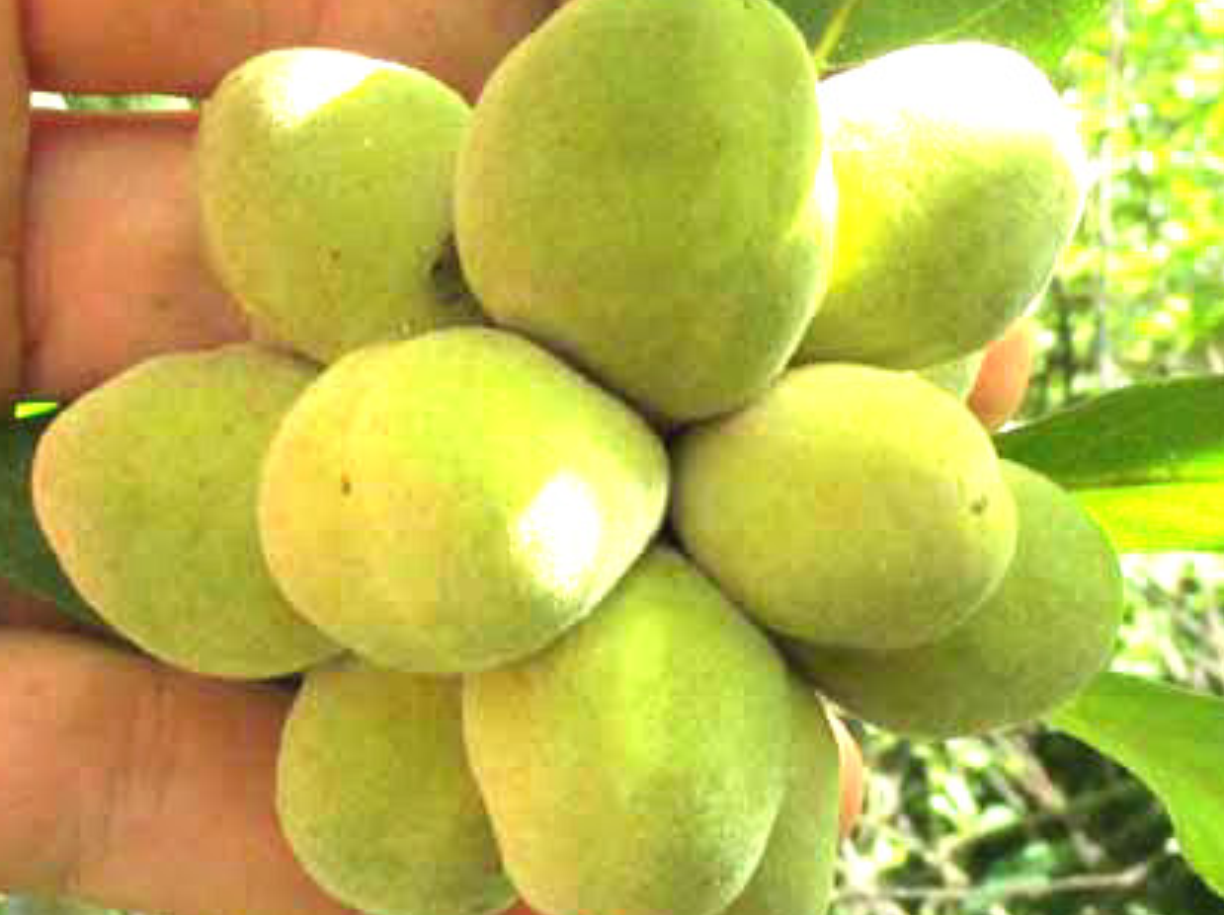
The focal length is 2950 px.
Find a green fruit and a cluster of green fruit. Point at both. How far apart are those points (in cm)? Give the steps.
Green fruit: pixel (653, 190), depth: about 19.1 cm
Cluster of green fruit: pixel (597, 460), depth: about 19.1 cm
Offset across the image: about 1.8 cm
Depth offset = 19.1 - 19.1 = 0.0 cm
Straight-line distance = sqrt(offset across the image^2 + depth offset^2) = sqrt(1.8^2 + 0.0^2) = 1.8 cm
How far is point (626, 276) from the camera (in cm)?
19.3
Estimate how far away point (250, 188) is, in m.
0.206
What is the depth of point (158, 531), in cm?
20.1
